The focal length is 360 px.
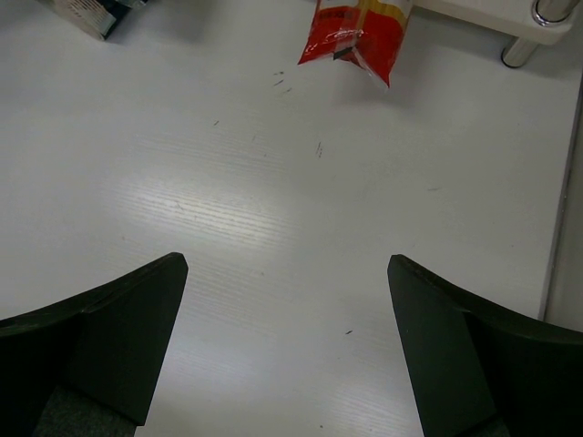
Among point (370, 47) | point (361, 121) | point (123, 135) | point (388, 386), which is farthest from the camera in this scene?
point (123, 135)

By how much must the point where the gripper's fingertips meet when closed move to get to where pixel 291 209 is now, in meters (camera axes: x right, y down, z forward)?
(-0.003, -0.025, 0.217)

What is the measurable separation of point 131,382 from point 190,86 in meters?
0.360

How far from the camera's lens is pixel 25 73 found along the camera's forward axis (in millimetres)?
429

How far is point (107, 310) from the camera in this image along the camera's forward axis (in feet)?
0.301

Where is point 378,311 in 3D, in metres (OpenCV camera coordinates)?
(0.076, 0.092, 0.343)

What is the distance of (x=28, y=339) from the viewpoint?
0.066 m

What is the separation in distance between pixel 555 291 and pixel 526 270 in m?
0.030

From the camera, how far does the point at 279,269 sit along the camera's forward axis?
360 mm

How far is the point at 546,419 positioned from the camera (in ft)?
0.192

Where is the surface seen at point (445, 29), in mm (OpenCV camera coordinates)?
(152, -193, 367)

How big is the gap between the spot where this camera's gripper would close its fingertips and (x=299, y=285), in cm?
21.3

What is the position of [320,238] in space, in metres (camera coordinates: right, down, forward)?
(0.021, 0.022, 0.359)

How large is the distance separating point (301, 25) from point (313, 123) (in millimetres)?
114

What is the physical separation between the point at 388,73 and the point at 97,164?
328 mm

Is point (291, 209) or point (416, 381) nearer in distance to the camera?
point (416, 381)

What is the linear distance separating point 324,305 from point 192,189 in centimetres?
18.4

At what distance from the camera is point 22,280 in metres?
0.397

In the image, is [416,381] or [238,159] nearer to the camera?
[416,381]

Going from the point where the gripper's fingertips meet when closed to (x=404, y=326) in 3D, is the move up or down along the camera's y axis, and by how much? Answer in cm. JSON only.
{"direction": "down", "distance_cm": 2.1}

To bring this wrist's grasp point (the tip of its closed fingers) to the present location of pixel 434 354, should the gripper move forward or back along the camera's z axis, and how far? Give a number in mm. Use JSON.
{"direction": "back", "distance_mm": 50}

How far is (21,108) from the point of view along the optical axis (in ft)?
1.390

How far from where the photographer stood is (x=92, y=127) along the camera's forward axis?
409 mm

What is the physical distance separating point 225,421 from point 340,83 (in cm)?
36.2

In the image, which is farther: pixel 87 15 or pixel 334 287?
pixel 87 15

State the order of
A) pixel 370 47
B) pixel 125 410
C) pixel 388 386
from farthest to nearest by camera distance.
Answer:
pixel 388 386
pixel 370 47
pixel 125 410

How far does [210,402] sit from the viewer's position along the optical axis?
0.352 m
